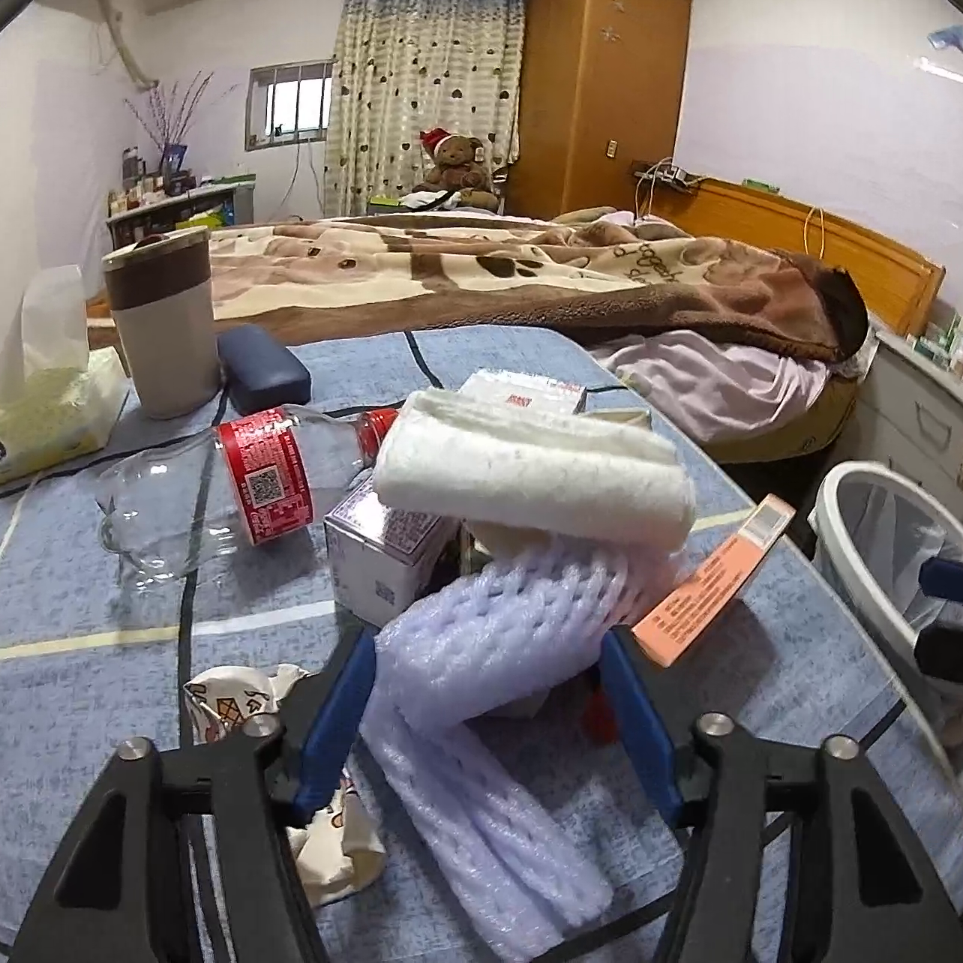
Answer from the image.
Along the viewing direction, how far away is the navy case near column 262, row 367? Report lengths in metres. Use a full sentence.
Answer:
From the viewpoint of this photo, the navy case near column 262, row 367 is 0.299 m away.
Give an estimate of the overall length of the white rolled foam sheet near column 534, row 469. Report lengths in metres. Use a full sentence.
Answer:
The longest side of the white rolled foam sheet near column 534, row 469 is approximately 0.100 m.
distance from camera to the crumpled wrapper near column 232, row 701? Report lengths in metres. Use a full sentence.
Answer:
The crumpled wrapper near column 232, row 701 lies at roughly 0.123 m from the camera.
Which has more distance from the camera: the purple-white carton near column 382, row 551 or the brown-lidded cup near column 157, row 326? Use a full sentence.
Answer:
Looking at the brown-lidded cup near column 157, row 326 and the purple-white carton near column 382, row 551, the one further back is the brown-lidded cup.
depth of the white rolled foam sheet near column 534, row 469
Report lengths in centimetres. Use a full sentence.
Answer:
Measured from the camera, the white rolled foam sheet near column 534, row 469 is 13.6 cm away.
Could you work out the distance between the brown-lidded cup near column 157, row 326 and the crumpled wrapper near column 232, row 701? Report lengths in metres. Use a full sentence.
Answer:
In the real scene, the brown-lidded cup near column 157, row 326 and the crumpled wrapper near column 232, row 701 are separated by 0.268 m, point to point.
